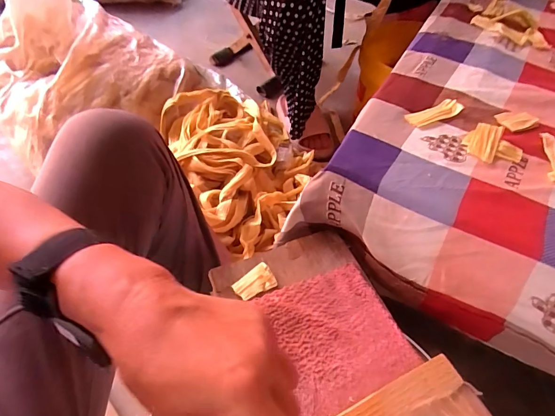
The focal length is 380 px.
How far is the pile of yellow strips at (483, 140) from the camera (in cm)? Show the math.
Edge pixels: (497, 125), (483, 162)
True span ~ 4.3 cm
Apparent span = sqrt((497 - 483)**2 + (162 - 125)**2) = 40 px
Depth = focal length * true span / apparent span = 380 * 4.3 / 40 = 40.9 cm
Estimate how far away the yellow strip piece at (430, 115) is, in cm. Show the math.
Edge pixels: (409, 123), (461, 104)
True span ~ 6.7 cm
Apparent span = sqrt((461 - 409)**2 + (123 - 104)**2) = 55 px
Depth = focal length * true span / apparent span = 380 * 6.7 / 55 = 46.3 cm
